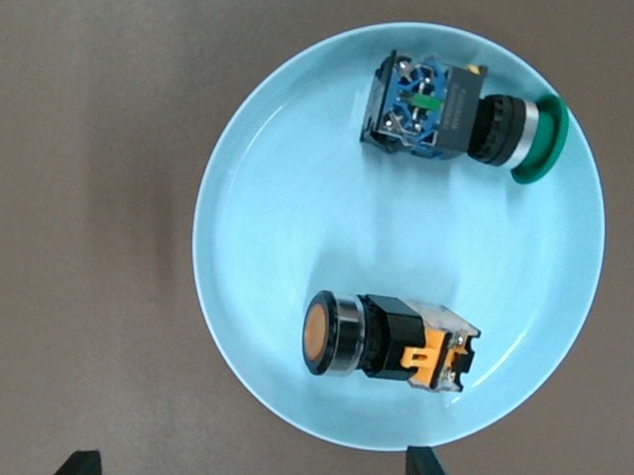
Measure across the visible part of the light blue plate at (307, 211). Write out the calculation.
Actual size ≈ 18.3 cm
Edge pixels: (194, 236), (602, 236)
Size in pixels = 602 - 194 = 408 px
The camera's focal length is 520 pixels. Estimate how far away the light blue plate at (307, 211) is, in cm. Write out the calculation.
Depth = focal length × actual size / size in pixels = 520 × 18.3 / 408 = 23.3 cm
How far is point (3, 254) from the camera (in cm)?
21.6
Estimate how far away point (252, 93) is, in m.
0.201
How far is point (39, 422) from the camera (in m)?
0.226
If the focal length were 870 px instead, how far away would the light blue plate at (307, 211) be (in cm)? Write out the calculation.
Depth = focal length × actual size / size in pixels = 870 × 18.3 / 408 = 39.0 cm
